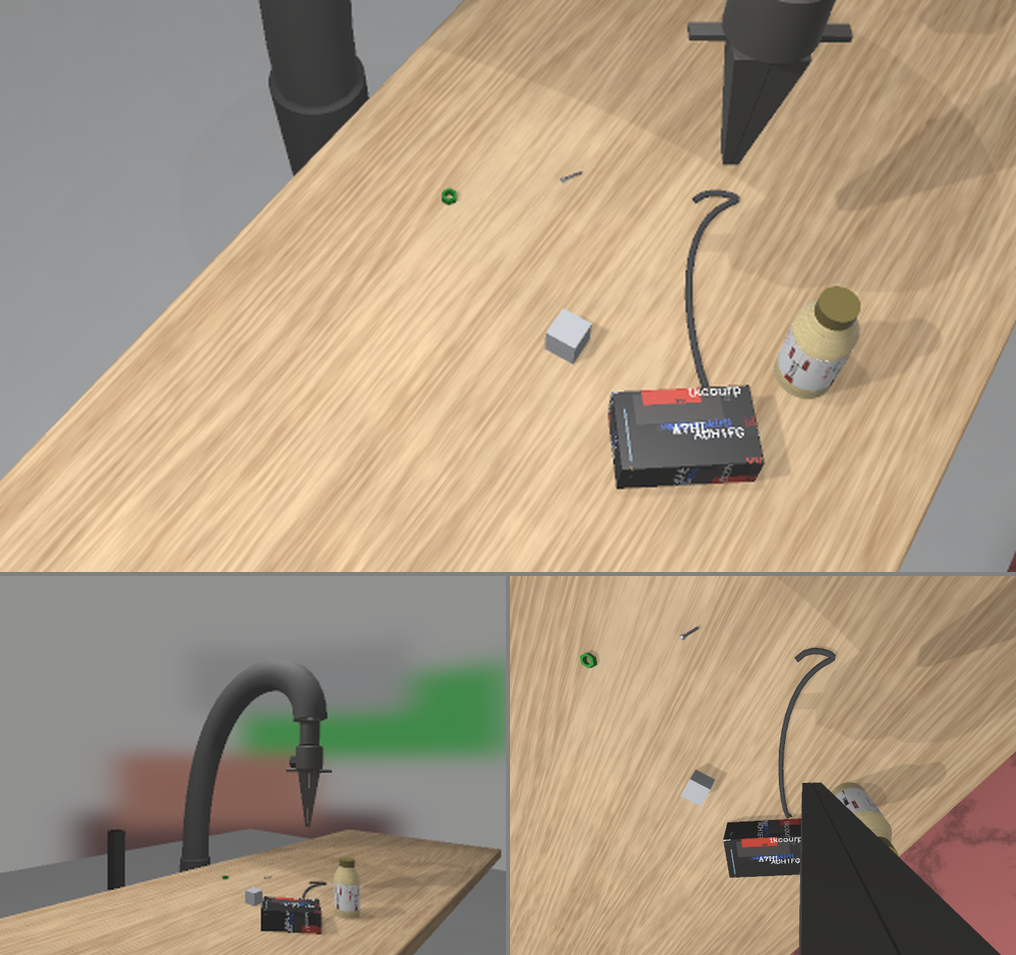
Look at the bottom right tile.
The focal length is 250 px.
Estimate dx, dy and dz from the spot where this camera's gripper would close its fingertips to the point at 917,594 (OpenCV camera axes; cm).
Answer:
(11.8, -17.9, 8.8)

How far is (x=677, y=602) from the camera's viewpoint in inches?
9.74

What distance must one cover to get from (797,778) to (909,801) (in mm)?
150

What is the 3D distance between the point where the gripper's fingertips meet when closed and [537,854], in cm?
44.0

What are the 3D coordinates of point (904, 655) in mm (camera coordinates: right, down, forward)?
(147, -113, 263)

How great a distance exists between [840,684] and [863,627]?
0.186 ft

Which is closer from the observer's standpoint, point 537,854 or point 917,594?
point 917,594

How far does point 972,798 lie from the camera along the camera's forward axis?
2.014 ft

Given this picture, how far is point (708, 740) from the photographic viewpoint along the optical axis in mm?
303

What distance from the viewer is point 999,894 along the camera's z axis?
476 millimetres

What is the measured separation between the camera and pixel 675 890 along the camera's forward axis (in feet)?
1.316

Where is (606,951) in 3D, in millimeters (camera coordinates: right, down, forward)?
(-285, 340, 466)

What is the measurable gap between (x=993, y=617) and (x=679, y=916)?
0.566 metres

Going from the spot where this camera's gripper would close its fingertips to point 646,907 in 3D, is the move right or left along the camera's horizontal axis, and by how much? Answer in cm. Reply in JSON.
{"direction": "left", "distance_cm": 22.0}

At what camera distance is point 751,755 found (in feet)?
1.015

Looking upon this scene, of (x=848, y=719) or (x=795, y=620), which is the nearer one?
(x=795, y=620)

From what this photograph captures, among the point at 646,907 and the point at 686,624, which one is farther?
the point at 646,907

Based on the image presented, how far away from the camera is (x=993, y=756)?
0.305 m

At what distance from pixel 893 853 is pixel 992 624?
11.75 inches

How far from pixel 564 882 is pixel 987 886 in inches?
29.88

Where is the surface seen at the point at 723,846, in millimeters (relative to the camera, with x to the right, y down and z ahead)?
(-57, 116, 365)

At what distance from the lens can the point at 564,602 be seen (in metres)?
0.249

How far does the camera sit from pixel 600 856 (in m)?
0.376

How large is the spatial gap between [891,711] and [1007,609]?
134 millimetres

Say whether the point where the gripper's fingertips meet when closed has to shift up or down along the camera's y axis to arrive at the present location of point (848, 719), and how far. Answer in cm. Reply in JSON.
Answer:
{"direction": "up", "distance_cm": 6.9}
